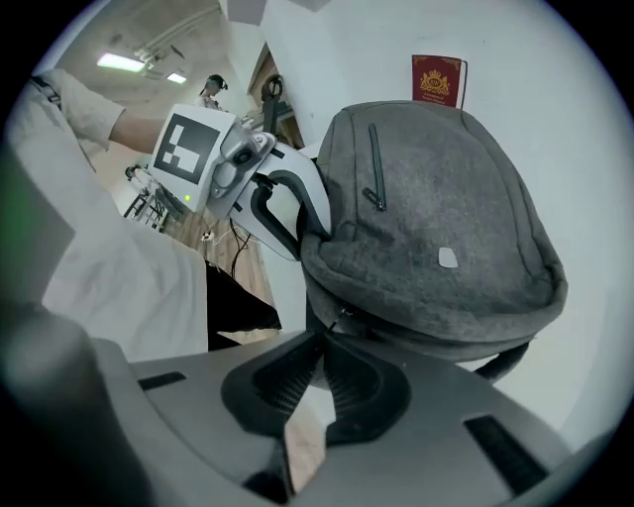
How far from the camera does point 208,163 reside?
0.099m

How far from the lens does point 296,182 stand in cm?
14.2

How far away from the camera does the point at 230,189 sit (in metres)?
0.132

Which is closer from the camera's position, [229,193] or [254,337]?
[229,193]

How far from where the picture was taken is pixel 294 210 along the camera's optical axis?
24.9 cm

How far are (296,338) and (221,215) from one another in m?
0.144

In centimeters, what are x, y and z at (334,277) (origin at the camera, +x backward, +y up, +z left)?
(-11.8, -1.8, -1.2)

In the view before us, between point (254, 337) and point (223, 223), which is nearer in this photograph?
point (254, 337)

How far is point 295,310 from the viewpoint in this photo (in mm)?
167

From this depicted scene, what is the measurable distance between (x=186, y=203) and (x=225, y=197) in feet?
0.130

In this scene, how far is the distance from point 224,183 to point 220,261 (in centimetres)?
159.3

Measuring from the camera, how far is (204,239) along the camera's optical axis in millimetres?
1642

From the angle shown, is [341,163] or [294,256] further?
[341,163]

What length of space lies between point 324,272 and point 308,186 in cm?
8.6

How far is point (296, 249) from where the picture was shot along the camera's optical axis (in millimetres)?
167

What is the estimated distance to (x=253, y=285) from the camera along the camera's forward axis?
1.185 meters

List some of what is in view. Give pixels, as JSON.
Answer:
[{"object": "zipper track", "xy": [448, 341]}, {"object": "red booklet", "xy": [439, 80]}]

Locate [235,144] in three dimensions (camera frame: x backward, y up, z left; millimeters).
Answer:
(-96, 91, 68)
